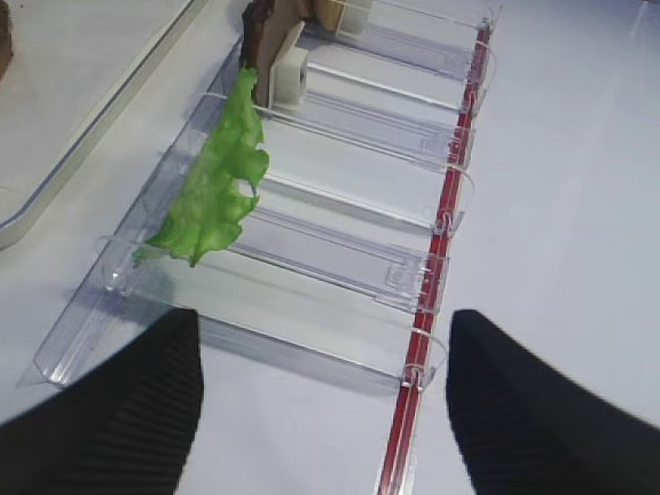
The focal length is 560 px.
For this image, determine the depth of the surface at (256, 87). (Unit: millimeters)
~345 mm
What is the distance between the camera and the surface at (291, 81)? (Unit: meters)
~0.369 m
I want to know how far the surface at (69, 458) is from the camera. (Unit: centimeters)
~6.5 cm
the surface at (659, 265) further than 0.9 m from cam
no
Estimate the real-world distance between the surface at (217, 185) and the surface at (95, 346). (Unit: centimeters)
~10.6 cm
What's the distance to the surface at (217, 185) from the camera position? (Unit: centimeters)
~26.2 cm
